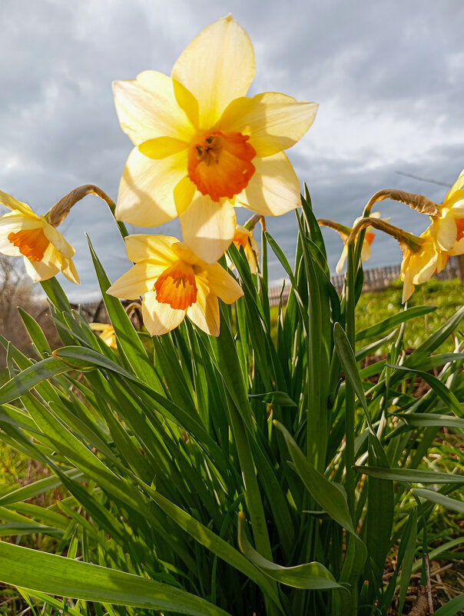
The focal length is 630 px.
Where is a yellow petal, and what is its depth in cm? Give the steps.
Pixel: (217, 68)
Endpoints: (200, 128), (231, 17)
Apparent span = sqrt((231 - 200)^2 + (128 - 17)^2) = 115 px
Real span: about 4.5 cm
Depth = focal length * real span / apparent span = 630 * 4.5 / 115 = 24.7 cm
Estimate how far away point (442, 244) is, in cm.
30.1
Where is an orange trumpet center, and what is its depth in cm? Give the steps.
Pixel: (220, 163)
Endpoints: (217, 200), (223, 132)
Apparent span = sqrt((223 - 217)^2 + (200 - 132)^2) = 68 px
Real span: about 2.7 cm
Depth = focal length * real span / apparent span = 630 * 2.7 / 68 = 25.0 cm
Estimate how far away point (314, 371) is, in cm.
28.6
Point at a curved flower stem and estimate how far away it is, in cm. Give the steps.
Pixel: (76, 197)
Endpoints: (51, 208), (115, 206)
Apparent span = sqrt((115 - 51)^2 + (208 - 206)^2) = 64 px
Real span: about 3.1 cm
Depth = focal length * real span / apparent span = 630 * 3.1 / 64 = 30.5 cm
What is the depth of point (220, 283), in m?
0.278
